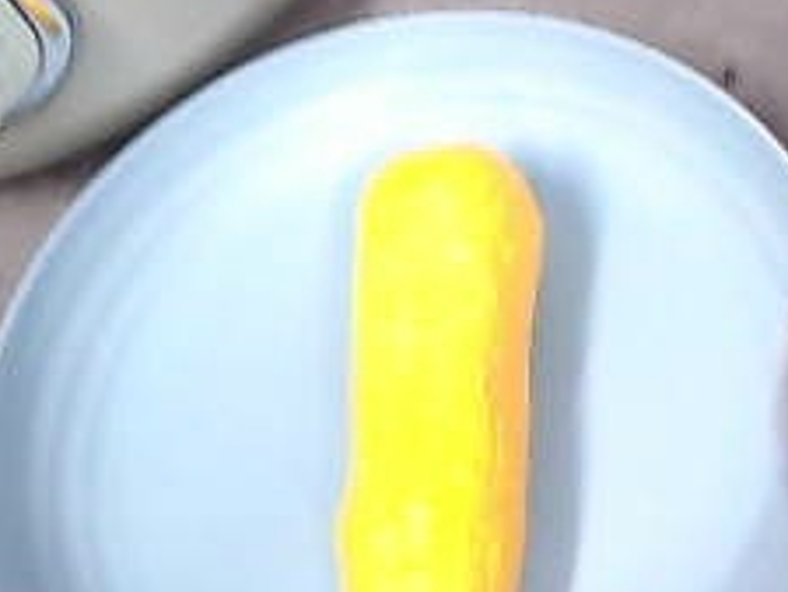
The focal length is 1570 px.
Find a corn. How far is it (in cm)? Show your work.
Location: (432, 530)
Edges: (352, 449), (527, 460)
Size in pixels = √((527 − 352)² + (460 − 449)²) = 175 px
Actual size ≈ 3.6 cm
Depth = focal length × actual size / size in pixels = 1570 × 3.6 / 175 = 32.3 cm
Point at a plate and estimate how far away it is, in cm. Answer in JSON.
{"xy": [159, 443], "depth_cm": 37.7}
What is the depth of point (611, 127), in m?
0.377
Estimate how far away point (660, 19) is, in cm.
40.4
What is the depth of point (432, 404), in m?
0.322
